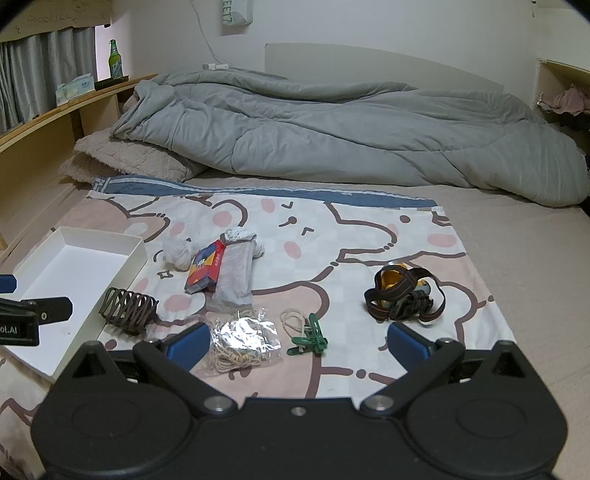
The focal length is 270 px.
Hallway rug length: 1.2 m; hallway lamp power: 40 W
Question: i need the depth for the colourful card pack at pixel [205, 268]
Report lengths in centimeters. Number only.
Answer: 42.6

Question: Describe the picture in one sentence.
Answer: A robot gripper faces a bed where small items and a white open box lie on a cartoon-print sheet, with a grey duvet behind.

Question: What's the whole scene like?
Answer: It is a bedroom seen from above a gripper with blue-padded jaws. A cartoon-print cloth is spread over a beige bed, holding a white tray, a dark coil, a small colourful pack, a clear bag and other small items. A rumpled grey duvet lies at the back, and a wooden ledge with a green bottle runs along the left.

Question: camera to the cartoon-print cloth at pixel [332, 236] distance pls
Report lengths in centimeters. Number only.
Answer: 53.3

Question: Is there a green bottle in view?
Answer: Yes, a green bottle stands on the ledge at the left.

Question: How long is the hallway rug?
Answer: 1.2 m

